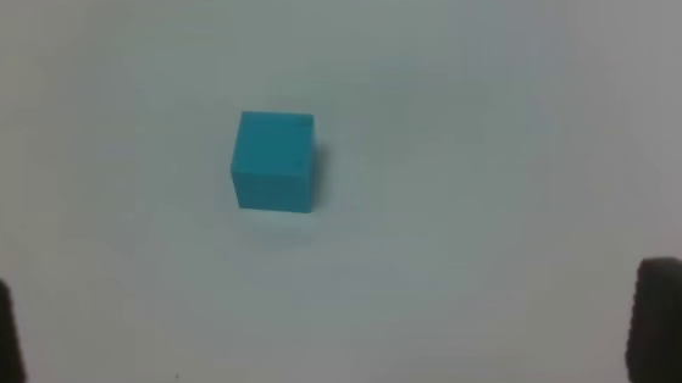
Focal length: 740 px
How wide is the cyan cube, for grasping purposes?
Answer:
about 42 mm
